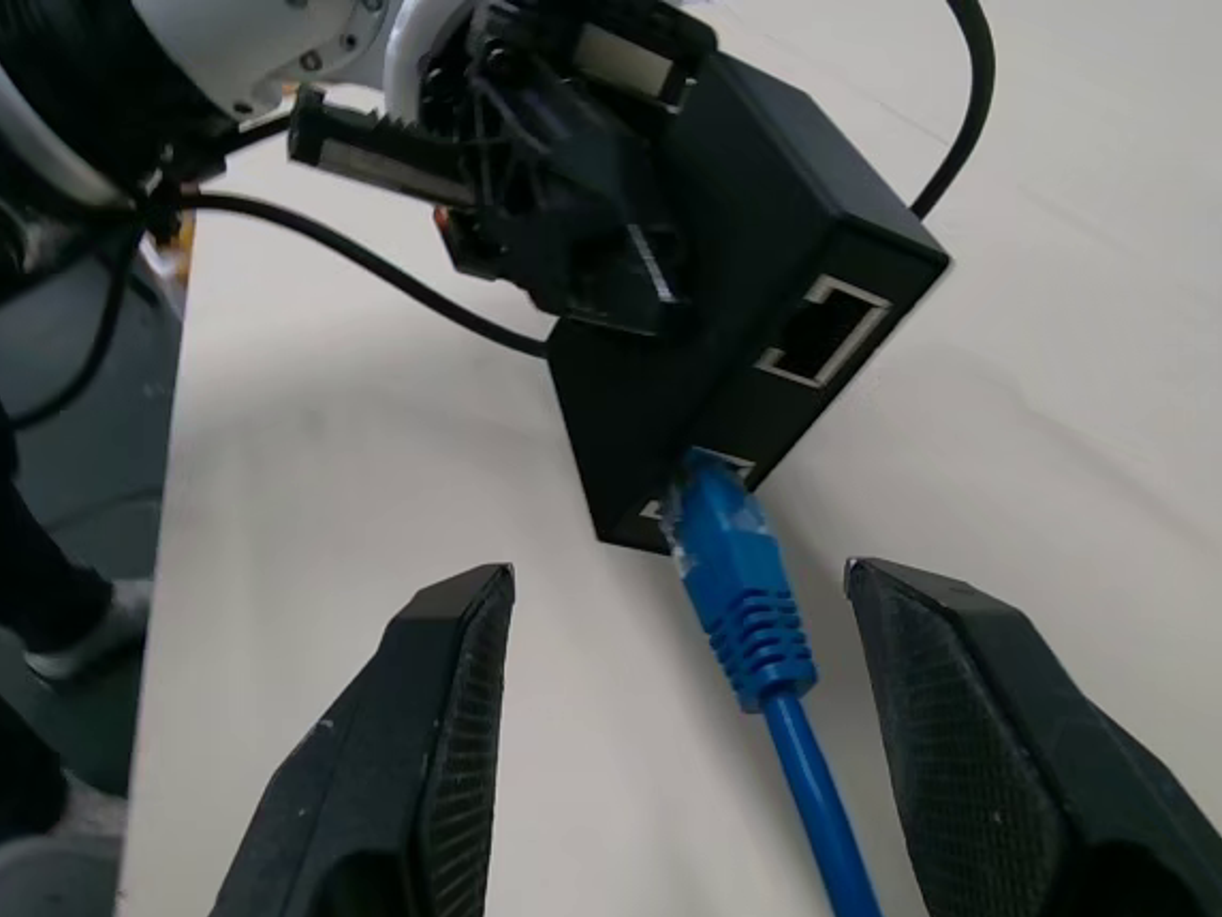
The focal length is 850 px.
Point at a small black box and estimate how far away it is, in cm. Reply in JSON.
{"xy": [808, 257], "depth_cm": 11.0}
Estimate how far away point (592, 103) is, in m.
0.140
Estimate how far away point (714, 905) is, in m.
0.179
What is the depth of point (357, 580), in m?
0.254
